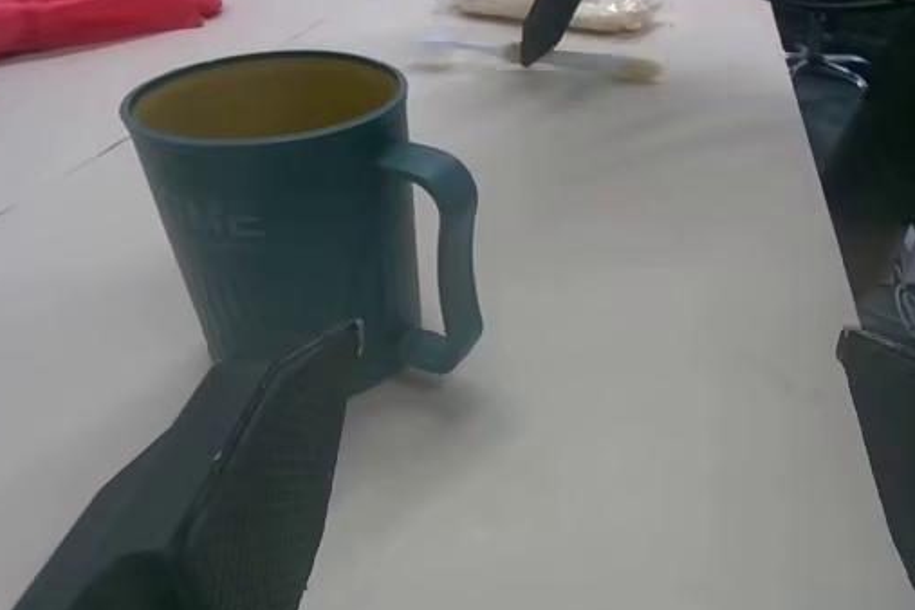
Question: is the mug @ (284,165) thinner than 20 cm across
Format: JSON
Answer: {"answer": true}

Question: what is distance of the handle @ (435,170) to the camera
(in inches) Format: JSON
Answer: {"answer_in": 7.7}

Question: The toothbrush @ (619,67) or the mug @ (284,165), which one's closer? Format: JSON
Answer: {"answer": "mug"}

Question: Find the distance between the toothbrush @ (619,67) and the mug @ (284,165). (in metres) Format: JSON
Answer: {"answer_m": 0.392}

